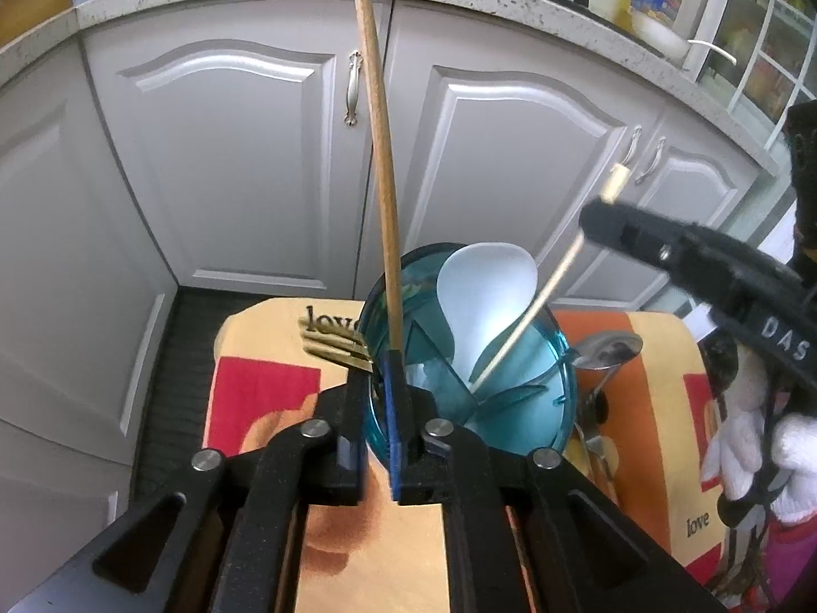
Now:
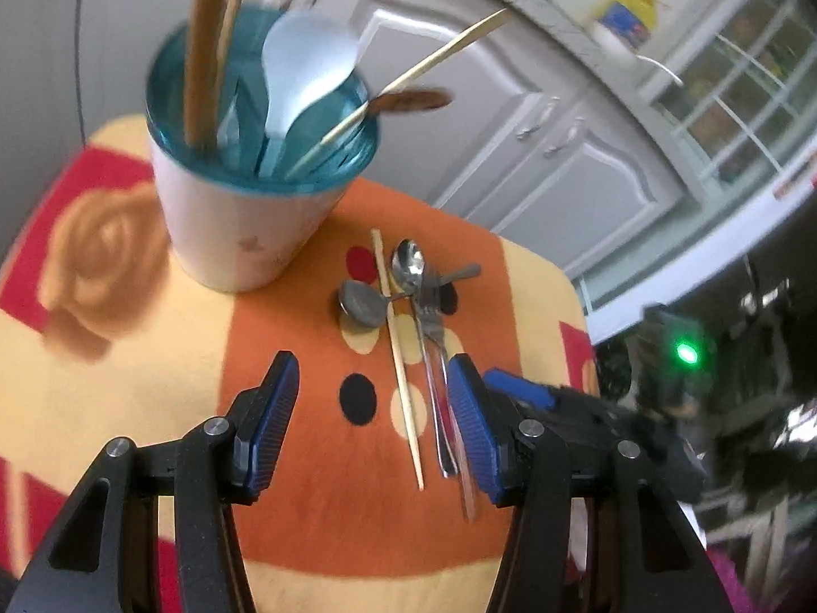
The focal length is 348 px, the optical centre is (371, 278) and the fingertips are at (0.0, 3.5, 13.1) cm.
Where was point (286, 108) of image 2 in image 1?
[474, 343]
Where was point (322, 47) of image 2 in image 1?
[500, 277]
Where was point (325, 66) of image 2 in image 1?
[503, 296]
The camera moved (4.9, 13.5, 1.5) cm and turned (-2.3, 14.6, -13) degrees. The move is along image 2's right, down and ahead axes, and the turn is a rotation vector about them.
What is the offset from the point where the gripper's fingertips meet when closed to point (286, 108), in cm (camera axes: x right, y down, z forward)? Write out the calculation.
Match in image 1: (474, 343)
Lens distortion: too large to triangulate
Depth: about 18.2 cm
Right of the camera: about -5.0 cm
Down from the camera: about -10.0 cm
Offset = (right, down, depth) - fingertips = (-5.0, -10.0, 18.2) - (0.0, 3.5, 13.1) = (-5.0, -13.5, 5.1) cm
Between the fingers? no
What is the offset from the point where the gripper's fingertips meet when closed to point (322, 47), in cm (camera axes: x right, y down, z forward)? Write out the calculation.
Match in image 1: (500, 277)
Lens distortion: too large to triangulate
Depth: about 16.5 cm
Right of the camera: about -2.8 cm
Down from the camera: about -13.2 cm
Offset = (right, down, depth) - fingertips = (-2.8, -13.2, 16.5) - (0.0, 3.5, 13.1) = (-2.8, -16.7, 3.4) cm
Between the fingers? no
